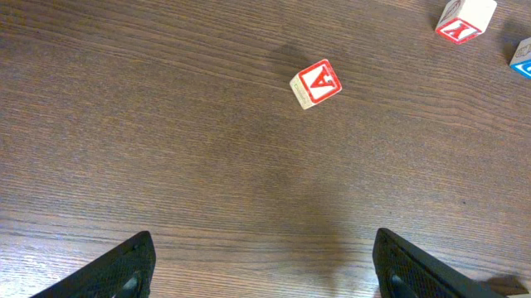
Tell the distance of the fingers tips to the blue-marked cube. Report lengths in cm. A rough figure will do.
around 34 centimetres
